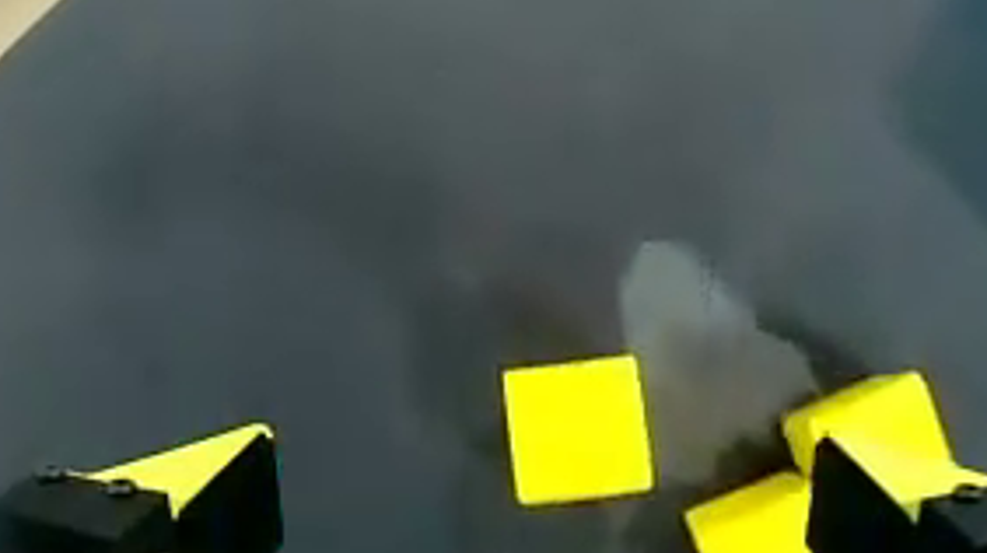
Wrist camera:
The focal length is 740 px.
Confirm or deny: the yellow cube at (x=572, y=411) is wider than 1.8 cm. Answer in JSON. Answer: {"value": true}
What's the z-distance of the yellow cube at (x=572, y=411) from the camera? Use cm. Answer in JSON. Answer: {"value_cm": 15.9}
